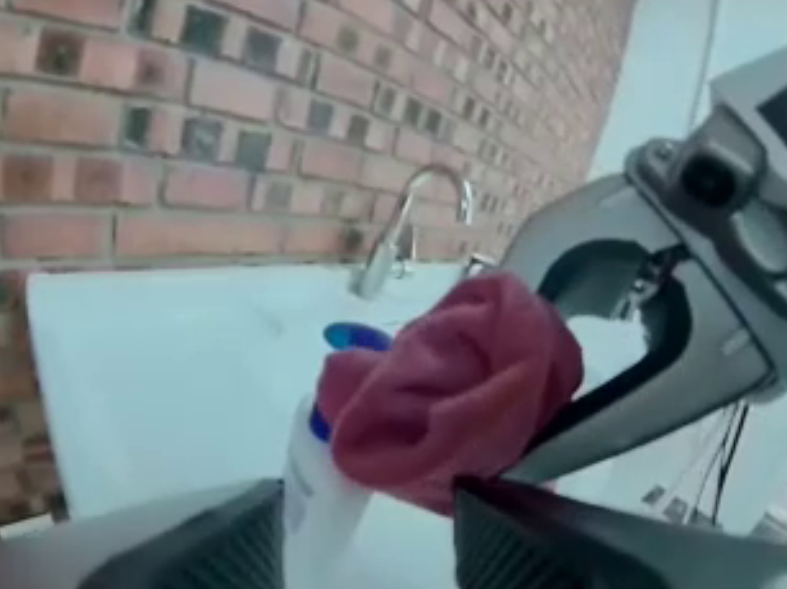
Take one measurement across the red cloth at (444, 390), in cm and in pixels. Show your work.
Actual size ≈ 7.4 cm
Edge pixels: (344, 470), (549, 308)
Size in the image = √((549 - 344)² + (470 - 308)²) = 261 px
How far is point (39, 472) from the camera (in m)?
0.438
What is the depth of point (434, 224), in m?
0.850
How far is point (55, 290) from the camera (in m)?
0.356
